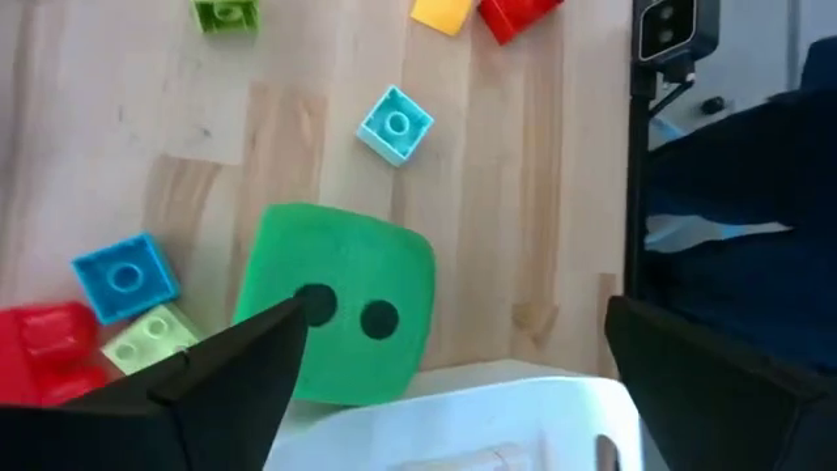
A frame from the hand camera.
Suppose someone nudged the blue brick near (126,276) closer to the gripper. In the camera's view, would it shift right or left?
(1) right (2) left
1
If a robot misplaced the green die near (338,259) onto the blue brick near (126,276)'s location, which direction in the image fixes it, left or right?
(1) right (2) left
1
